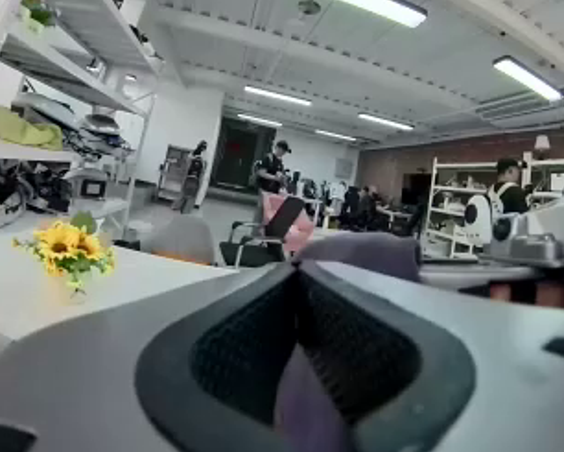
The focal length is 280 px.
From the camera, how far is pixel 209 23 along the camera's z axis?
269.7 centimetres

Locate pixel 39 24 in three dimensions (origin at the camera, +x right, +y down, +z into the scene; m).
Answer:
(-1.008, -0.705, 0.712)

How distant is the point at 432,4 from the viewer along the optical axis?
5.631ft

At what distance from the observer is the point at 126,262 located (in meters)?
0.914

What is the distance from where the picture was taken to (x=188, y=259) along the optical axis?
1676 mm

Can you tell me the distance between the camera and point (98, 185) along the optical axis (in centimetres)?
211.8

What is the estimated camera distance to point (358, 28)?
2.399 metres

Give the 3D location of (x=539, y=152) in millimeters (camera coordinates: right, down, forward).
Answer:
(3485, -712, 2895)

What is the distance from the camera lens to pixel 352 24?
7.714 ft

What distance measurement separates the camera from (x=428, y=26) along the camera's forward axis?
2060mm

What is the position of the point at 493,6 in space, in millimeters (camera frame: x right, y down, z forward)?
(1720, -1579, 1393)

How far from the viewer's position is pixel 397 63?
3.017 meters
